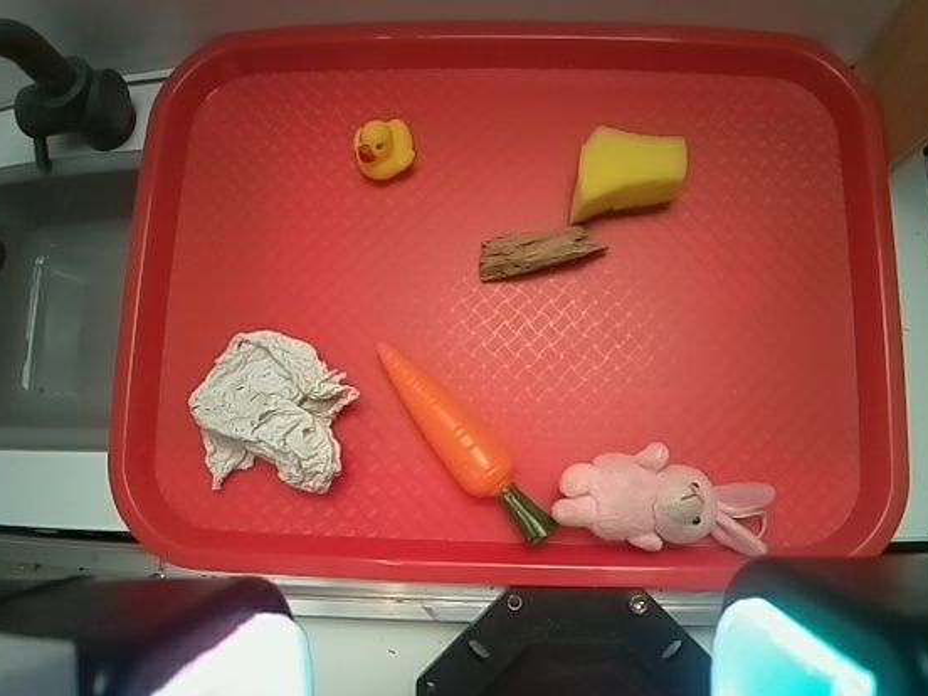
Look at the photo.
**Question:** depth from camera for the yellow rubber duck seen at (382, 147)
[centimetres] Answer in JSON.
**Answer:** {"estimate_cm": 29.4}

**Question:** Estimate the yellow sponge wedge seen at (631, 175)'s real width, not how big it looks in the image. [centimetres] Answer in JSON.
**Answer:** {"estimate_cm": 5.4}

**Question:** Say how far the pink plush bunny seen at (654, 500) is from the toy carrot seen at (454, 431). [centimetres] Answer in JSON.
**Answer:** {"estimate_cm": 10.0}

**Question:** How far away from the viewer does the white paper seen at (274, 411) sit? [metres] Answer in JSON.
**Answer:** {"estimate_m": 0.272}

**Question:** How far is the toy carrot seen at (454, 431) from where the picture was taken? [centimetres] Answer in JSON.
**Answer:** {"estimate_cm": 27.0}

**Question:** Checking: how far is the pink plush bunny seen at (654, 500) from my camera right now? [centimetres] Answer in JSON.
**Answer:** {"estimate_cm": 25.9}

